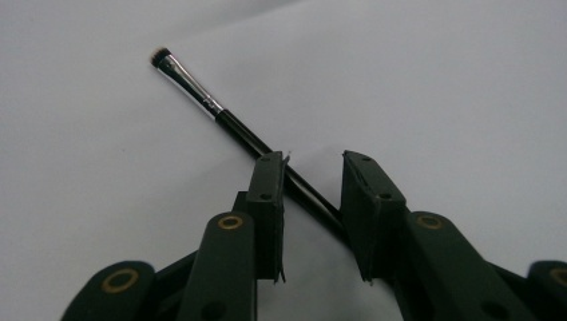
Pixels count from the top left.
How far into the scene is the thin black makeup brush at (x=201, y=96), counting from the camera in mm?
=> 129 mm
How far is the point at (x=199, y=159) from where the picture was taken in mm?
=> 118 mm
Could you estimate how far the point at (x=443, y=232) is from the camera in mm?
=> 66 mm
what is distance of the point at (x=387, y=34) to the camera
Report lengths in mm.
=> 148 mm
